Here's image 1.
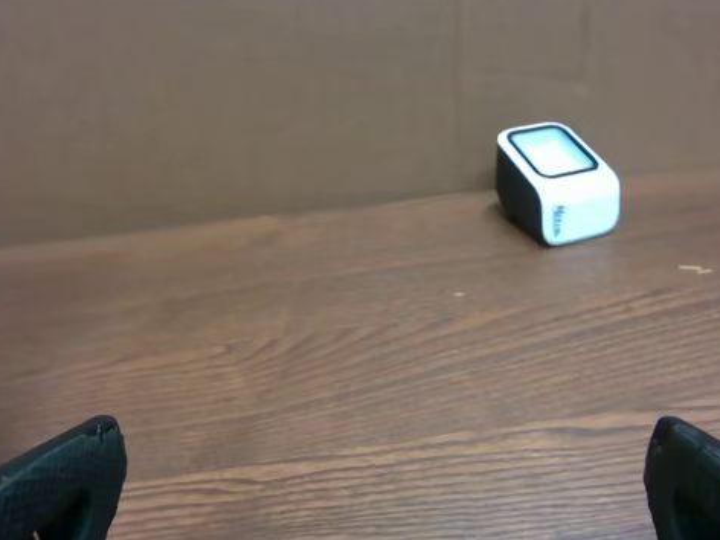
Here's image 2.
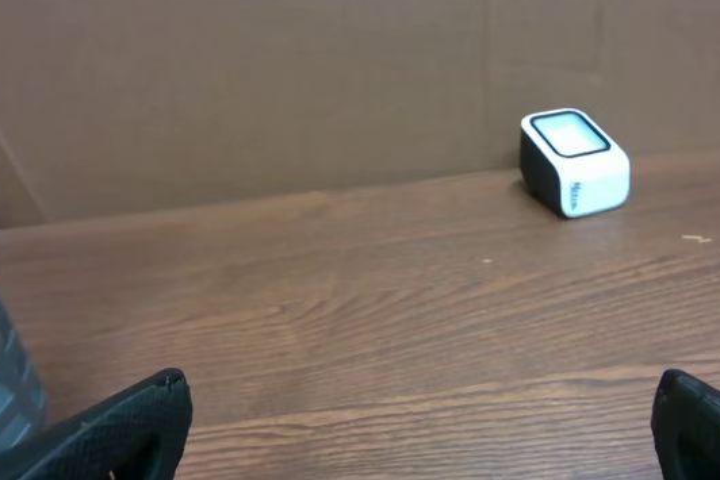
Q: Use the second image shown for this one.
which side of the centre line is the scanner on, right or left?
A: Right.
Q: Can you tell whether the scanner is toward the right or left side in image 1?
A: Right.
